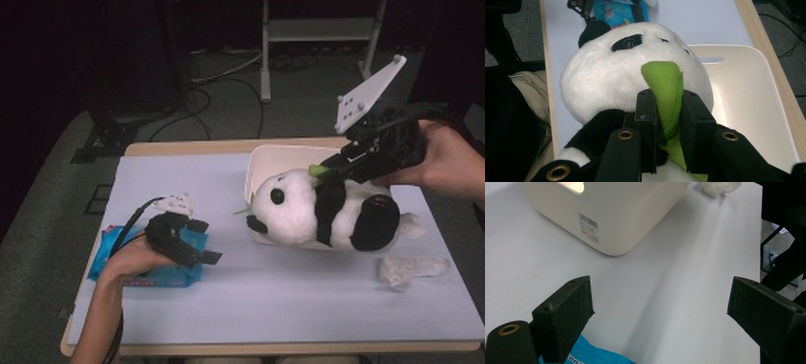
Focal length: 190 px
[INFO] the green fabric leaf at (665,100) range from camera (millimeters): 97
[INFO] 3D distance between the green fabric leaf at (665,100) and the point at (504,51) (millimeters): 710
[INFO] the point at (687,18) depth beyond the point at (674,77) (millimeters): 397
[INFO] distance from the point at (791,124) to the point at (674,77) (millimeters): 537
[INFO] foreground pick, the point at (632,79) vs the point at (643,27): point at (632,79)
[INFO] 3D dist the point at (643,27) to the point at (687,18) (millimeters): 377
